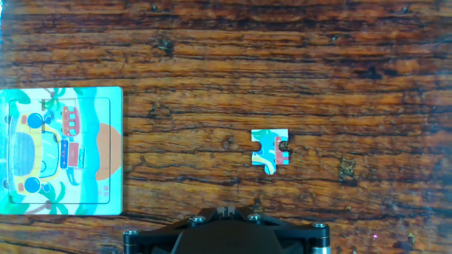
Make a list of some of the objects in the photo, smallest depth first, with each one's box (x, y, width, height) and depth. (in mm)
jigsaw puzzle piece: [251, 129, 38, 46]; 361 mm
light blue puzzle board: [0, 87, 123, 128]; 375 mm

